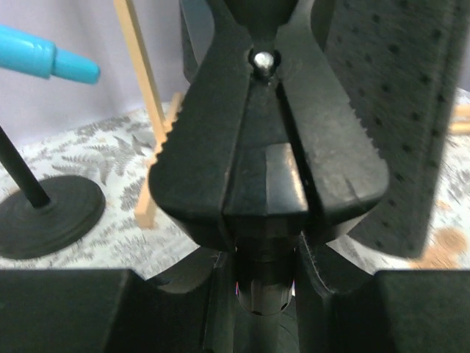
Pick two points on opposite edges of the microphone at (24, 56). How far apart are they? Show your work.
True span ~ 3.0 cm
Opposite edges: (20, 72), (32, 35)
Span in pixels = sqrt((32 - 20)**2 + (72 - 35)**2) = 39 px
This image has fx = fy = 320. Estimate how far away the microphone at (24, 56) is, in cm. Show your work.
Distance = focal length * true span / span in pixels = 320 * 3.0 / 39 = 24.6 cm
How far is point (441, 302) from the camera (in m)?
0.032
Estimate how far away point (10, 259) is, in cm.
30.4
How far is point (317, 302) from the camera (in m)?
0.066
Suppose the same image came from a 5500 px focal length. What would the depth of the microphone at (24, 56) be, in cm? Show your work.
Distance = focal length * true span / span in pixels = 5500 * 3.0 / 39 = 423.1 cm
